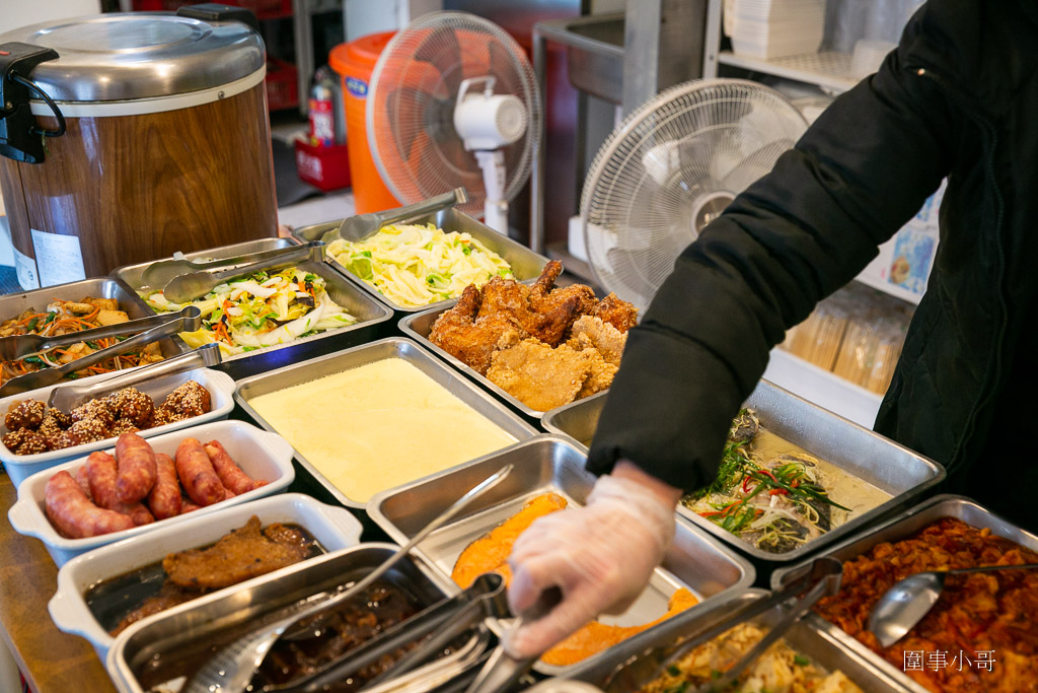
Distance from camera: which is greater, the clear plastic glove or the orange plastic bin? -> the orange plastic bin
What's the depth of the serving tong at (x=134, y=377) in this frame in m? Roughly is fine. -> approximately 1.5m
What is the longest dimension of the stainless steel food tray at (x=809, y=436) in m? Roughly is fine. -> approximately 0.4m
